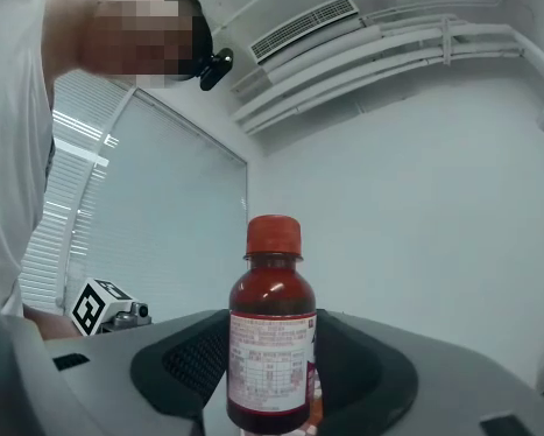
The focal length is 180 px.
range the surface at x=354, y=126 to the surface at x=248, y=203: 1.16 m
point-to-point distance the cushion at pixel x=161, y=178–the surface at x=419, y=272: not in this picture
